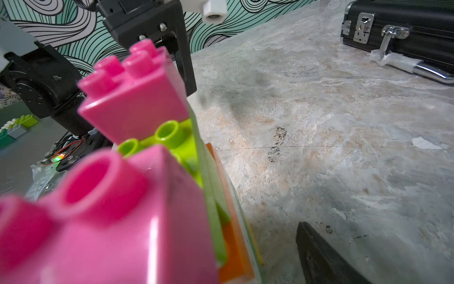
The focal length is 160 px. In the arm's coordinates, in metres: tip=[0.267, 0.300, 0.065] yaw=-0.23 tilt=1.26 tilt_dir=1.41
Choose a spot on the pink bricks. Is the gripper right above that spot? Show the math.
Pink bricks: pixel (137, 104)
Where the gripper would land: (248, 256)
Offset right in the picture ≈ -0.018 m
Offset up in the picture ≈ 0.018 m
Picture right, in the arm's axes = (cos(yaw), sin(yaw)) = (cos(-0.23), sin(-0.23)) = (0.974, -0.228)
Picture up, in the arm's axes = (-sin(yaw), cos(yaw)) = (0.228, 0.974)
Move = offset right · picture right + offset up · picture up = -0.018 · (0.974, -0.228) + 0.018 · (0.228, 0.974) = (-0.013, 0.022) m
New position = tip + move = (0.267, 0.300) + (-0.013, 0.022) = (0.254, 0.322) m
Length of the move = √((-0.013)² + 0.022²) = 0.026 m
Lined up (within 0.02 m)? 0.026 ≥ 0.02, so no
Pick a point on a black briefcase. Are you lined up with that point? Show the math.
Black briefcase: pixel (405, 32)
Where the gripper would land: (248, 256)
Offset right in the picture ≈ 0.245 m
Offset up in the picture ≈ 0.223 m
Picture right, in the arm's axes = (cos(yaw), sin(yaw)) = (cos(-0.23), sin(-0.23)) = (0.974, -0.228)
Picture up, in the arm's axes = (-sin(yaw), cos(yaw)) = (0.228, 0.974)
Move = offset right · picture right + offset up · picture up = 0.245 · (0.974, -0.228) + 0.223 · (0.228, 0.974) = (0.289, 0.161) m
New position = tip + move = (0.267, 0.300) + (0.289, 0.161) = (0.556, 0.461) m
Length of the move = √(0.289² + 0.161²) = 0.331 m
Lined up (within 0.02 m)? 0.331 ≥ 0.02, so no
